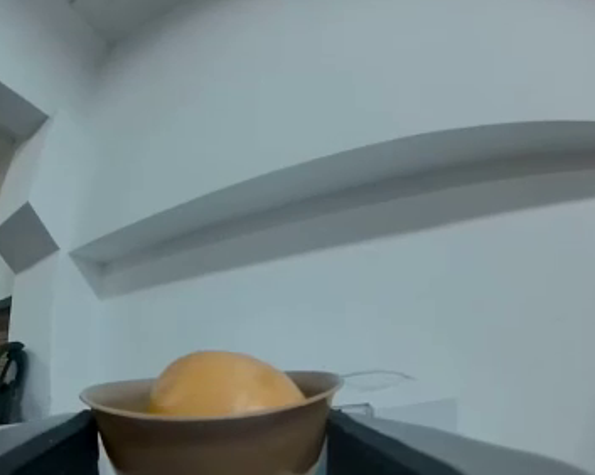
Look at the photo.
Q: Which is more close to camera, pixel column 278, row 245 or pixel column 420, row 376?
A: Pixel column 420, row 376
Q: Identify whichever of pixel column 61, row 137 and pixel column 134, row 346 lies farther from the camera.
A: Pixel column 61, row 137
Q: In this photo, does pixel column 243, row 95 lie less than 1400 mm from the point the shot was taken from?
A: Yes
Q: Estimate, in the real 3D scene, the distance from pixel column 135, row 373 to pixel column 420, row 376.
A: ~792 mm
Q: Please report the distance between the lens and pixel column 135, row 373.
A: ~600 mm
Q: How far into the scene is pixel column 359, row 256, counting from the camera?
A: ~667 mm
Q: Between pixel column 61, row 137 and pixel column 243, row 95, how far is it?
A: ~772 mm
